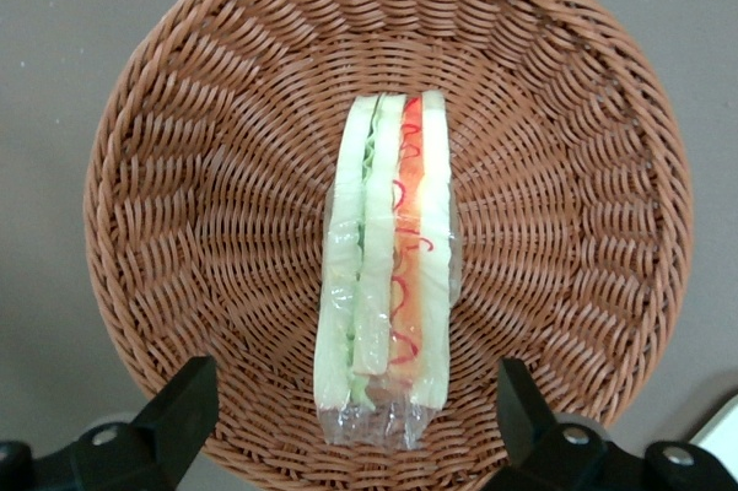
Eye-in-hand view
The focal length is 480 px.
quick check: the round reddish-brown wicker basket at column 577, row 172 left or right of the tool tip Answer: right
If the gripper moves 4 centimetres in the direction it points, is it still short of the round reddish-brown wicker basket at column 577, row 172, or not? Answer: yep
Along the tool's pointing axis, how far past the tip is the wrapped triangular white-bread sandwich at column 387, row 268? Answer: 0.018 metres
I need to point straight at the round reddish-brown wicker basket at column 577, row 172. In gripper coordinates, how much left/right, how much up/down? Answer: right 0.112 metres, up 0.058 metres
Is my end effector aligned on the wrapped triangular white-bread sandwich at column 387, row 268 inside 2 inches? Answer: yep
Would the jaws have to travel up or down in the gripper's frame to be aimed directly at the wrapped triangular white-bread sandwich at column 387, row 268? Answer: up
